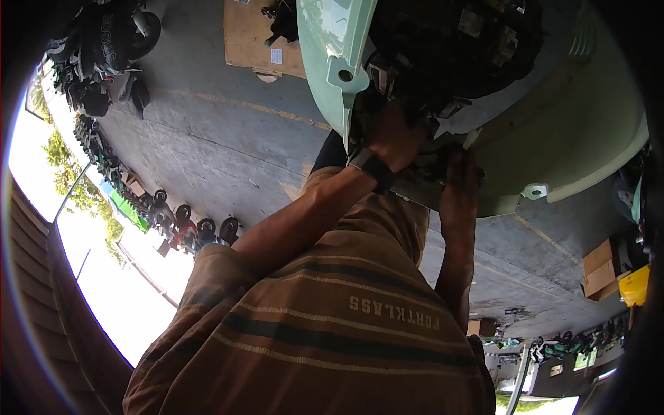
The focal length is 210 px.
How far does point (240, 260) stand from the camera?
233mm

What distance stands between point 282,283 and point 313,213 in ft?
0.294

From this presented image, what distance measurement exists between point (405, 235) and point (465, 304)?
7.86 inches

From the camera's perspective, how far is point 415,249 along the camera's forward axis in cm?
43.5

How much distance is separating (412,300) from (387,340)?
0.066 meters

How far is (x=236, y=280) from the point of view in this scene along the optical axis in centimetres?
20.5

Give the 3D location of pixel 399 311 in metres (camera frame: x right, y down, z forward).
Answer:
(0.069, 0.109, 0.194)

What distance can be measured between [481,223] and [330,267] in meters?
1.708

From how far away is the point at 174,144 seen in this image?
243.8 cm

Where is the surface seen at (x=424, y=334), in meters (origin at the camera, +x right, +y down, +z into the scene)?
(0.096, 0.135, 0.180)

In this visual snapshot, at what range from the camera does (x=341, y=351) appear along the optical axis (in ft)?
0.469

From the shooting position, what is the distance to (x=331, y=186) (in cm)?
23.7

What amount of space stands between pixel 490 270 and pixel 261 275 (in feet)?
8.210

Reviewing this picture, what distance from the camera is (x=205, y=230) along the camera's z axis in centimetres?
449.1

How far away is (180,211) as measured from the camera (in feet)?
14.948

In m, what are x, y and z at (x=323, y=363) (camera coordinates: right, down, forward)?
(-0.007, 0.120, 0.131)

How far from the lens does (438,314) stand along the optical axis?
0.687 ft
